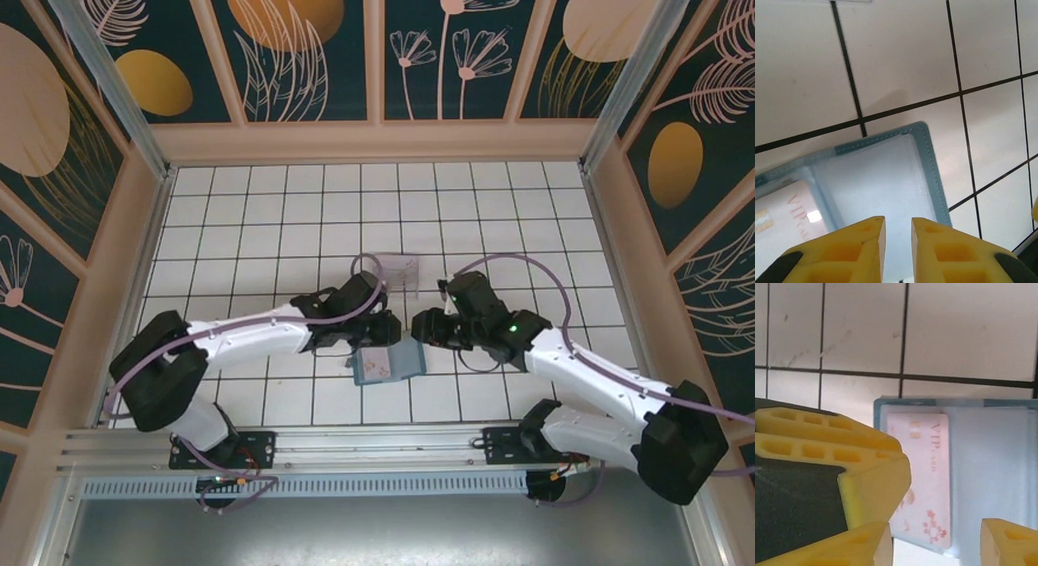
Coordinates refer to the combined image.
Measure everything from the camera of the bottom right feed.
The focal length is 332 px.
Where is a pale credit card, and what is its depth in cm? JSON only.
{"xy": [924, 480], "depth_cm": 22.3}
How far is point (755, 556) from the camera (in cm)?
10.3
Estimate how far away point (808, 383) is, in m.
0.315
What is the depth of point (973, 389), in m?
0.205
